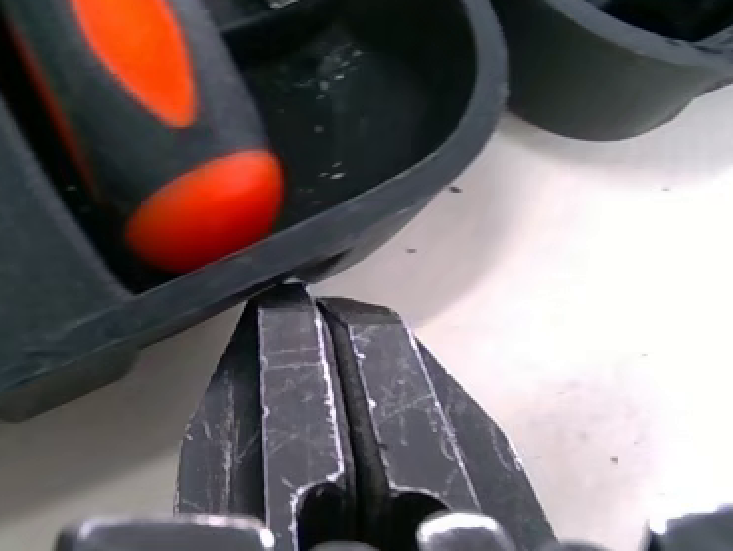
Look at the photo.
Comparing how far pixel [30, 225] and pixel [300, 146] are from the camera, the farther is pixel [300, 146].
Relative to the camera, pixel [177, 100] sits at a depth of 9.5 cm.
Measured point to point, pixel [144, 56] and pixel [106, 197] are 1.8 cm apart.
